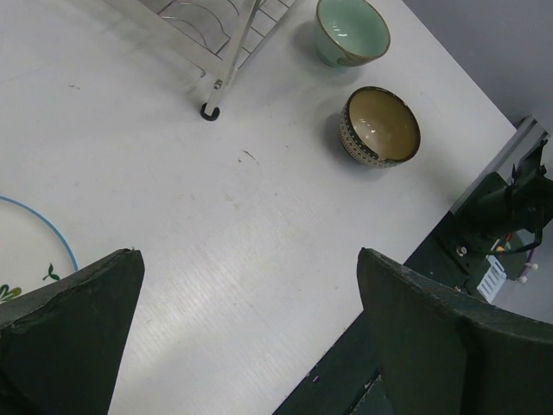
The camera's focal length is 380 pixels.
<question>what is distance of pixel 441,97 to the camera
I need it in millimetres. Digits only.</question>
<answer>661</answer>
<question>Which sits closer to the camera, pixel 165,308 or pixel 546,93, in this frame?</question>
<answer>pixel 165,308</answer>
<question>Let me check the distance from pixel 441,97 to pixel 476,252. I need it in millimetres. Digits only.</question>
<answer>272</answer>
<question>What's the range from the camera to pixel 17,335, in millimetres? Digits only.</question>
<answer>68</answer>
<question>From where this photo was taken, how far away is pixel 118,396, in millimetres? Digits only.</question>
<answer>327</answer>
